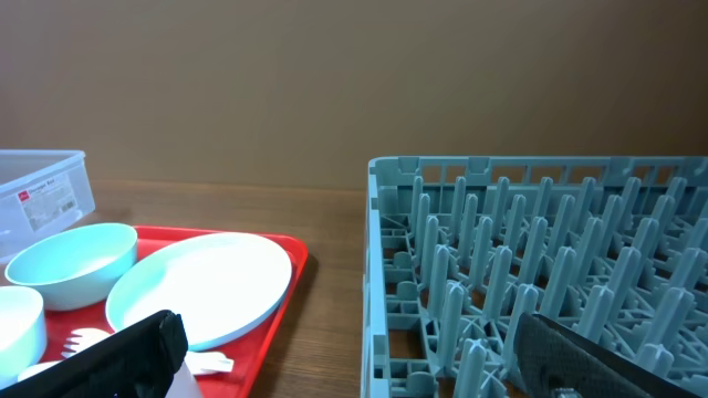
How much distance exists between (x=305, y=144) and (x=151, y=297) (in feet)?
1.134

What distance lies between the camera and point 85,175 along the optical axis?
55.2cm

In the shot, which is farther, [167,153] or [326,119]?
[167,153]

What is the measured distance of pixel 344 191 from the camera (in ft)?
2.098

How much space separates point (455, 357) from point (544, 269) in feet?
0.540

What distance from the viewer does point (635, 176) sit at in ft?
1.522

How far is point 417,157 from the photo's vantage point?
0.493 m

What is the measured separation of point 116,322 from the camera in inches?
13.19

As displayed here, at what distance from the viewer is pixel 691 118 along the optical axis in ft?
1.712

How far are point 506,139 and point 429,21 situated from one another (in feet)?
0.716

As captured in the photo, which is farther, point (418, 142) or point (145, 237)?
point (418, 142)

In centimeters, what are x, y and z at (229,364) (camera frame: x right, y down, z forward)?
(-10.0, 13.7, 29.5)

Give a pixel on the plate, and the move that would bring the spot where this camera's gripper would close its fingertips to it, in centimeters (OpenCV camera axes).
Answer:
[205,289], offset (-16.1, 6.6, 30.2)

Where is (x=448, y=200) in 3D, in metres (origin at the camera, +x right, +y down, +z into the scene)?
(0.139, 0.004, 0.510)

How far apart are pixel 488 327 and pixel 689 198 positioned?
347mm

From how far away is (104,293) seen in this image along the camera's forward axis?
0.376 meters

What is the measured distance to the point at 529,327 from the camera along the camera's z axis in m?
0.090

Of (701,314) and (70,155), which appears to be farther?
(70,155)
